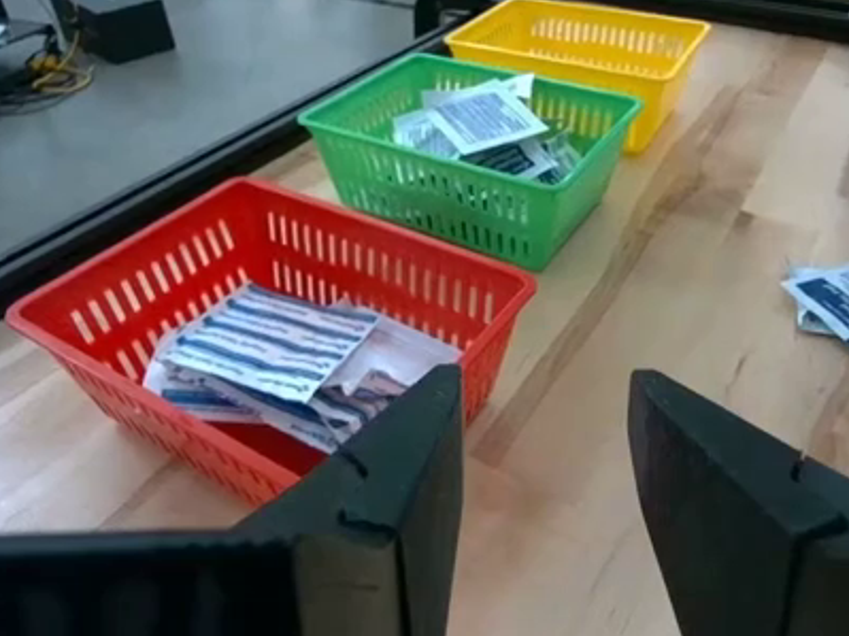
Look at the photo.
How big is the sideways gap from the hand to the red basket at pixel <267, 237>, and which way (inches)? Left 4 in
Sighting down the gripper, is the green basket at pixel <505, 215> within 0.6 in of that line? Answer yes or no. No
I'd like the distance from the camera to the green basket at pixel <505, 215>. I need it in inches. 13 in
how far till the fingertips are even with the red basket at pixel <267, 237>
I need it in inches. 8 in
